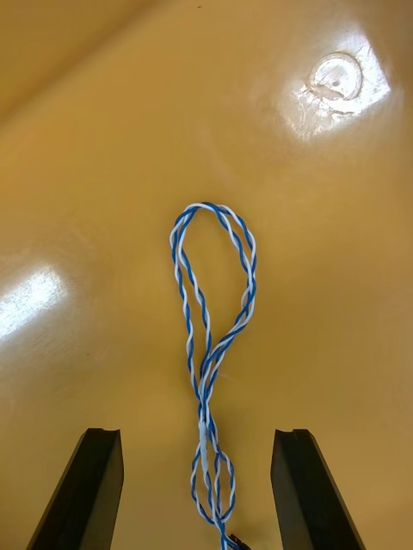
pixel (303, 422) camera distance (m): 0.138
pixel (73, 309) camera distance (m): 0.132
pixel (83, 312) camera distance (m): 0.132
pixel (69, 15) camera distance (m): 0.114
